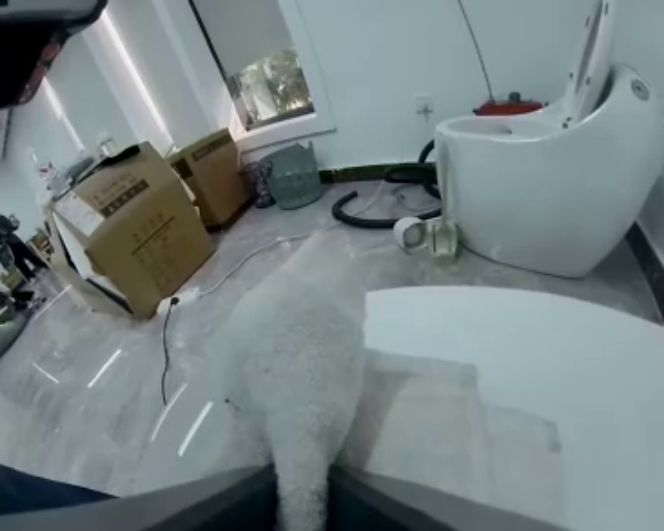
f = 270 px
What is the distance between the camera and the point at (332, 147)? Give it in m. Somewhere near 1.706 meters.
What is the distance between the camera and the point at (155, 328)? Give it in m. Somewhere near 1.024 meters.
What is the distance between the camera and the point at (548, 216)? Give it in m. Somewhere near 0.667 meters.
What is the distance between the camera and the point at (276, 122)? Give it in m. Somewhere near 1.941 meters.
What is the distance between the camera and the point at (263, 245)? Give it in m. Somewhere near 1.359 meters.
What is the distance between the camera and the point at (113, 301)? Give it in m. Somewhere near 1.079 meters.
